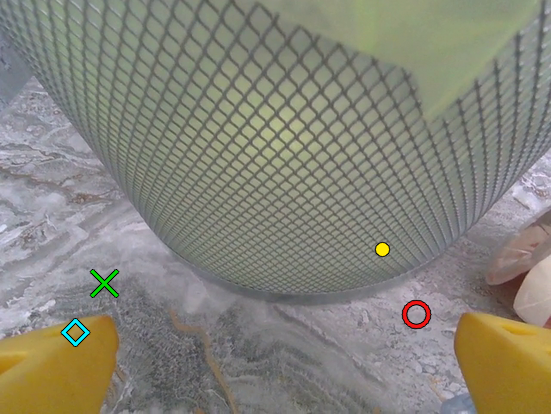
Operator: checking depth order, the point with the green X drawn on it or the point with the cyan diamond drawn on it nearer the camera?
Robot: The nearer one is the point with the cyan diamond drawn on it.
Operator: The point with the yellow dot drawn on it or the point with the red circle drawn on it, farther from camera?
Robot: The point with the red circle drawn on it, by depth.
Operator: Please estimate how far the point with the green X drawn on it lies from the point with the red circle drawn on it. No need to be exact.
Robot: Around 16 cm.
